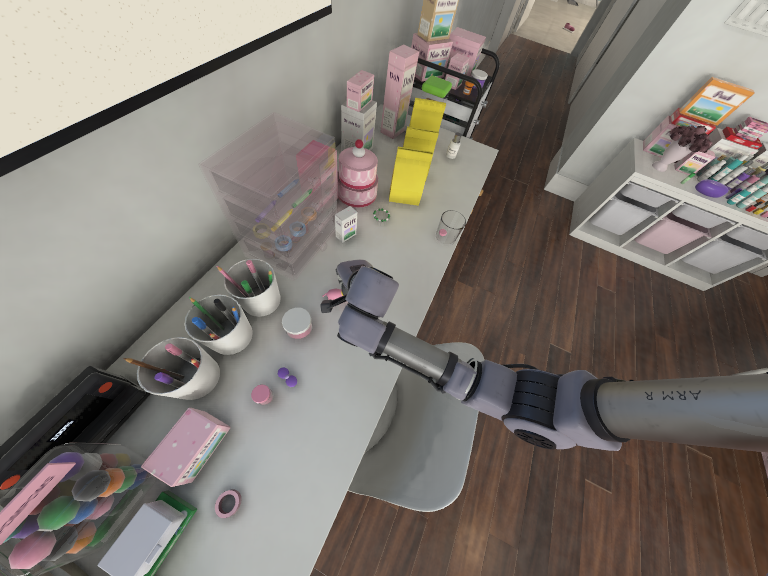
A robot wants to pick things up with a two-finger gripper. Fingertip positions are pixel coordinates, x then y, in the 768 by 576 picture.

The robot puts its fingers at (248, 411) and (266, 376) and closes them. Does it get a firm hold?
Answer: Yes

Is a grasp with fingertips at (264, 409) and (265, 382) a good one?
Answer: Yes

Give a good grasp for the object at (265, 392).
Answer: [[255, 407], [273, 384]]

